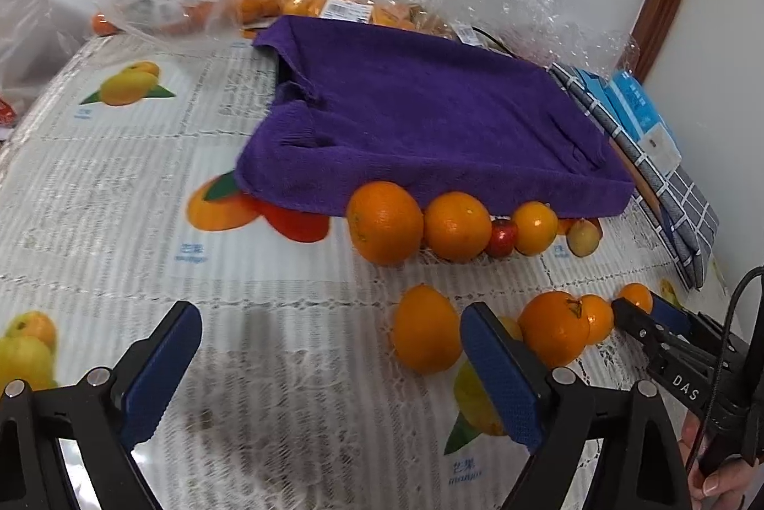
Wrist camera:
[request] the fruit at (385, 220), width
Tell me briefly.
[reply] Close to 37 millimetres.
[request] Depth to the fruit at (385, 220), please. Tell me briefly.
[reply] 157 millimetres or so.
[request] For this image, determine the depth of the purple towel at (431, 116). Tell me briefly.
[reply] Its depth is about 272 millimetres.
